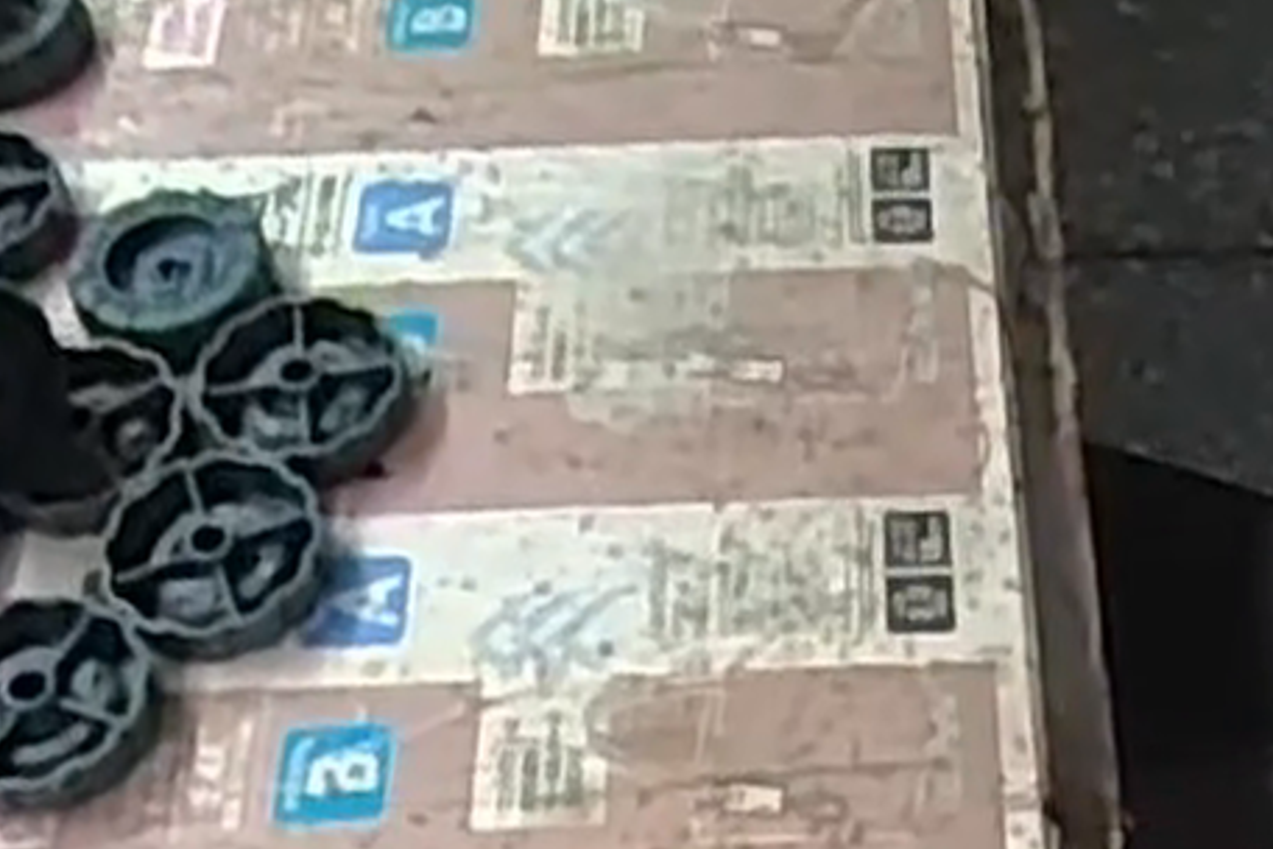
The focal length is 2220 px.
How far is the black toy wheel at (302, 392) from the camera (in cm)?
43.2
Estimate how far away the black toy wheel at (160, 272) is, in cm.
44.6
